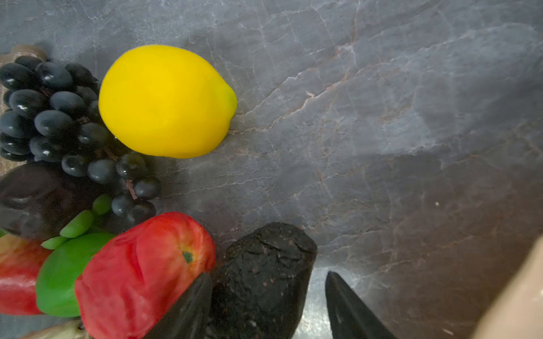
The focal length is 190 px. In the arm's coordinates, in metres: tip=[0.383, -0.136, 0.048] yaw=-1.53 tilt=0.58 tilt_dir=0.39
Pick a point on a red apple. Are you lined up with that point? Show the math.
Red apple: pixel (140, 264)
Where the gripper would land: (268, 281)
Gap right in the picture ≈ -0.065 m
Gap up in the picture ≈ 0.007 m
Picture right, in the arm's axes = (cos(yaw), sin(yaw)) = (cos(-1.53), sin(-1.53)) = (0.041, -0.999)
Picture up, in the arm's axes = (-sin(yaw), cos(yaw)) = (0.999, 0.041)
Move = gap right × picture right + gap up × picture up = -0.065 × (0.041, -0.999) + 0.007 × (0.999, 0.041) = (0.004, 0.065) m
Target = tip + move = (0.383, -0.136) + (0.004, 0.065) = (0.387, -0.071) m
Distance to move = √(0.004² + 0.065²) = 0.065 m
Lined up (within 0.02 m)? 0.065 ≥ 0.02, so no
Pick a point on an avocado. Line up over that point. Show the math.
Avocado: pixel (270, 246)
Where the gripper would land: (268, 281)
Gap right in the picture ≈ 0.000 m
Gap up in the picture ≈ 0.013 m
Picture right, in the arm's axes = (cos(yaw), sin(yaw)) = (cos(-1.53), sin(-1.53)) = (0.041, -0.999)
Picture up, in the arm's axes = (-sin(yaw), cos(yaw)) = (0.999, 0.041)
Move = gap right × picture right + gap up × picture up = 0.000 × (0.041, -0.999) + 0.013 × (0.999, 0.041) = (0.013, 0.001) m
Target = tip + move = (0.383, -0.136) + (0.013, 0.001) = (0.396, -0.135) m
Distance to move = √(0.013² + 0.001²) = 0.013 m
Already lined up (within 0.02 m)? 0.013 < 0.02, so yes
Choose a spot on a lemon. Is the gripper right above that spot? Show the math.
Lemon: pixel (164, 99)
Where the gripper would land: (268, 281)
Gap right in the picture ≈ -0.058 m
Gap up in the picture ≈ 0.089 m
Picture right, in the arm's axes = (cos(yaw), sin(yaw)) = (cos(-1.53), sin(-1.53)) = (0.041, -0.999)
Picture up, in the arm's axes = (-sin(yaw), cos(yaw)) = (0.999, 0.041)
Move = gap right × picture right + gap up × picture up = -0.058 × (0.041, -0.999) + 0.089 × (0.999, 0.041) = (0.087, 0.062) m
Target = tip + move = (0.383, -0.136) + (0.087, 0.062) = (0.470, -0.074) m
Distance to move = √(0.087² + 0.062²) = 0.107 m
Lined up (within 0.02 m)? 0.107 ≥ 0.02, so no
